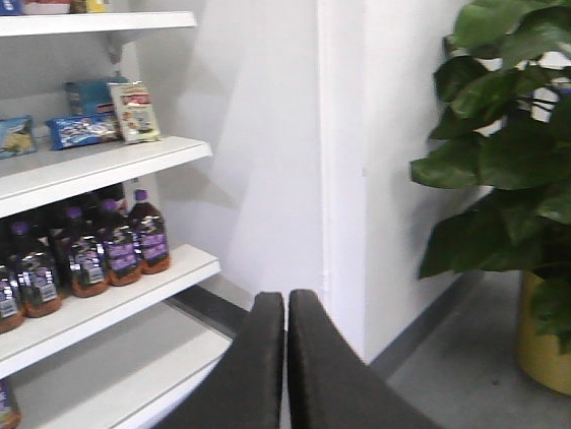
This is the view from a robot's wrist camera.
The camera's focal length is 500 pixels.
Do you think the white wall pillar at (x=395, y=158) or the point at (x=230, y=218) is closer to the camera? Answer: The white wall pillar at (x=395, y=158).
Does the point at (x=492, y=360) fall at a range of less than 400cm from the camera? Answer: Yep.
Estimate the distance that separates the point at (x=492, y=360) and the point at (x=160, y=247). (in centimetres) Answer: Roughly 107cm.
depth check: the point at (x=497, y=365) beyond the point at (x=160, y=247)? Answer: Yep.
